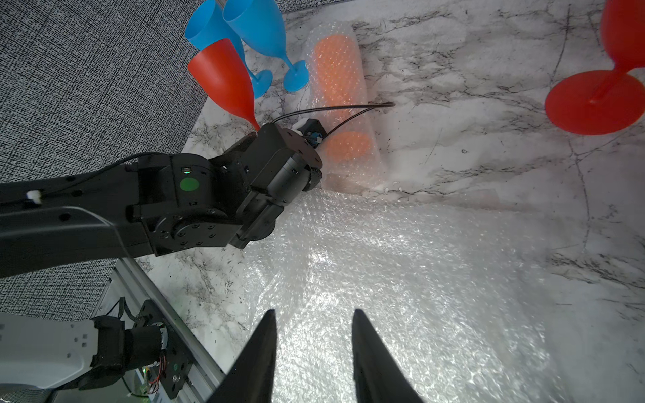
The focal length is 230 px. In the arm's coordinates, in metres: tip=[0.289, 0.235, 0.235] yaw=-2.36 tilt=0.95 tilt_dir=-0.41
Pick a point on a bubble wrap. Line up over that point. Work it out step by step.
Bubble wrap: at (440, 272)
Going straight down, the gripper lands at: (398, 306)
Offset right in the image ≈ 0.053 m
Offset up in the image ≈ 0.036 m
Image right, in the arm's axes = (cos(yaw), sin(yaw)) = (cos(-2.36), sin(-2.36)) = (-0.710, -0.704)
Image up, in the arm's axes = (-sin(yaw), cos(yaw)) = (0.704, -0.710)
Move = offset right × image right + offset up × image up = 0.053 × (-0.710, -0.704) + 0.036 × (0.704, -0.710) = (-0.012, -0.063) m
New position = tip + move = (0.289, 0.235) + (-0.012, -0.063) = (0.277, 0.172) m
Length of the move = √((-0.012)² + (-0.063)²) = 0.064 m
Lined up to begin with (within 0.02 m)? 0.064 ≥ 0.02, so no
